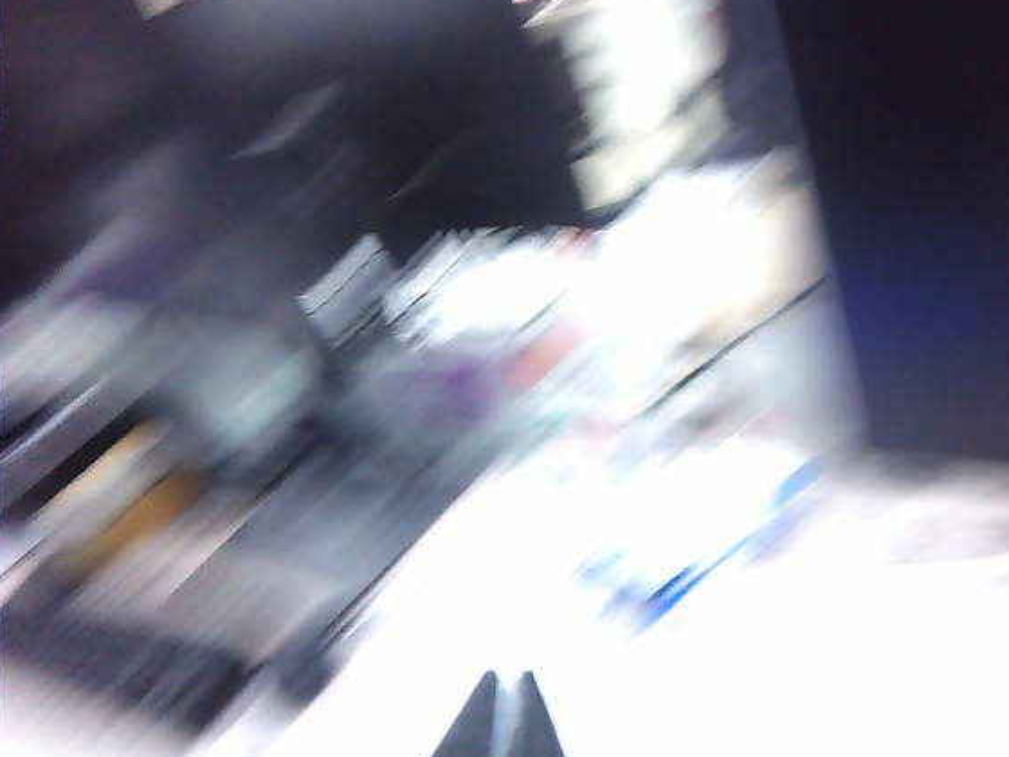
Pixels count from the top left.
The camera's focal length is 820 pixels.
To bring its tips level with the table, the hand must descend 420 mm.
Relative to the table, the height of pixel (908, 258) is 308 mm.
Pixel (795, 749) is 0 mm above the table.
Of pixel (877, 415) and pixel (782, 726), pixel (782, 726) is lower.
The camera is 497 mm above the table.
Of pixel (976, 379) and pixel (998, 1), pixel (976, 379) is lower.
